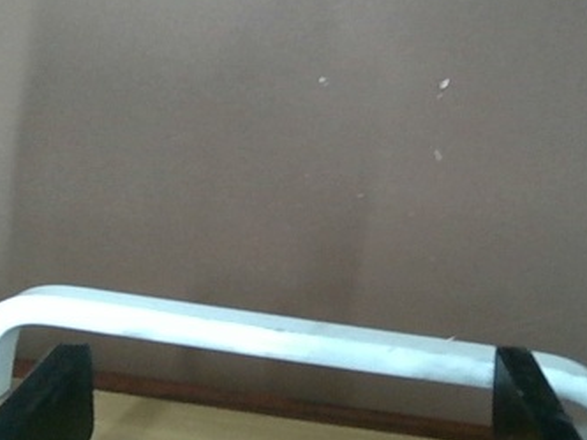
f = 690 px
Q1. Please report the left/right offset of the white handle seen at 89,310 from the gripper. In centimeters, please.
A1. 5.4 cm to the left to line up with the white handle seen at 89,310.

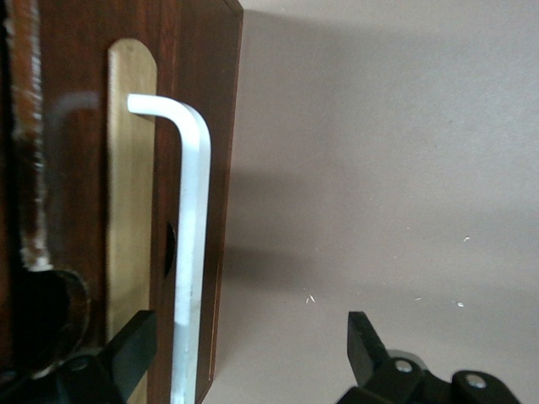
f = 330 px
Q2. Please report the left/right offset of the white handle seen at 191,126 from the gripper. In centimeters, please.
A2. 2.0 cm to the left to line up with the white handle seen at 191,126.

